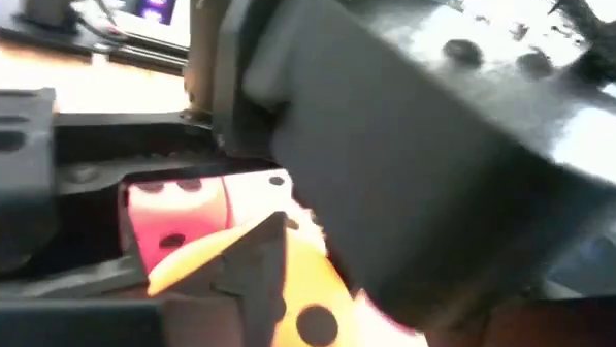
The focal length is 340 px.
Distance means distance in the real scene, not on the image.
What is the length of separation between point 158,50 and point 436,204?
0.55m

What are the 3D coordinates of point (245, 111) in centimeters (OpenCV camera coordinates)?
(-1.5, -1.5, 8.0)

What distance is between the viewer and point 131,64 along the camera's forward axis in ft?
1.53

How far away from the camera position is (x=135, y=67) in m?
0.47

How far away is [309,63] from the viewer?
0.07 metres

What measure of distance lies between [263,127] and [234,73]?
14 mm

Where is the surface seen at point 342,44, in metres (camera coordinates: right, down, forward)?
(0.006, -0.023, 0.060)

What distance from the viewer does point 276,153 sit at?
0.239 feet

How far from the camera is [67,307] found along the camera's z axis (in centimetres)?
3.6

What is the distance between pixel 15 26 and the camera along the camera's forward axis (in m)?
0.39

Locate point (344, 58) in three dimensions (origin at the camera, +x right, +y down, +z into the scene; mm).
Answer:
(7, -21, 60)

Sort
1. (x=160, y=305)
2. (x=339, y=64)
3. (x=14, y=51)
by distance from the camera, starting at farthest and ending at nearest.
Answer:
1. (x=14, y=51)
2. (x=339, y=64)
3. (x=160, y=305)

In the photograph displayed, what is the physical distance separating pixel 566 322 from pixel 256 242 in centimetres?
6.1

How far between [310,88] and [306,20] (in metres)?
0.01

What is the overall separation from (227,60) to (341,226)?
0.05 meters

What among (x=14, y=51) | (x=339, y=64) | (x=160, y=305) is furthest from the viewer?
(x=14, y=51)

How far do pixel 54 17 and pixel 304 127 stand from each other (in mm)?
497

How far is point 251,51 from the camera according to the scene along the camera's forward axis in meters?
0.08

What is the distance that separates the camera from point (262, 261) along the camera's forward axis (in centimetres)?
7.3

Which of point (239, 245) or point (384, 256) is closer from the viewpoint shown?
point (384, 256)

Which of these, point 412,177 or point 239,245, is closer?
point 412,177

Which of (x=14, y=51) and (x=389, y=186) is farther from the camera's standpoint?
(x=14, y=51)

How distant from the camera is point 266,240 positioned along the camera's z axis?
0.275ft
